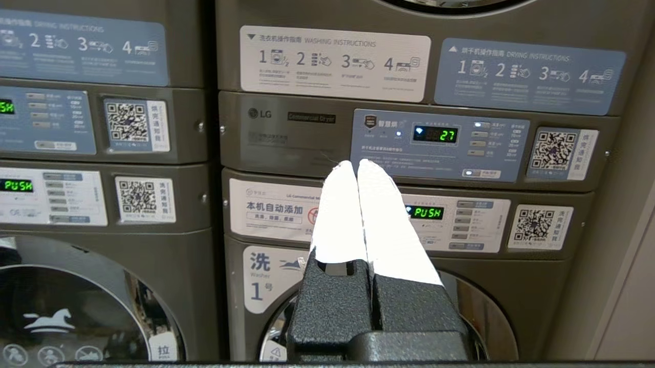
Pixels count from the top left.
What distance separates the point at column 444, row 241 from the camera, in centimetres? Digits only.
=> 58.3
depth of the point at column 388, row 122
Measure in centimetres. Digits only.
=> 51.7
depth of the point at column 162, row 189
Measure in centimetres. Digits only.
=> 59.1
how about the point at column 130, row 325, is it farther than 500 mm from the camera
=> yes
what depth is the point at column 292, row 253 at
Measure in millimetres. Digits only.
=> 602
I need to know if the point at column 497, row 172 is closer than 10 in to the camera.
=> no
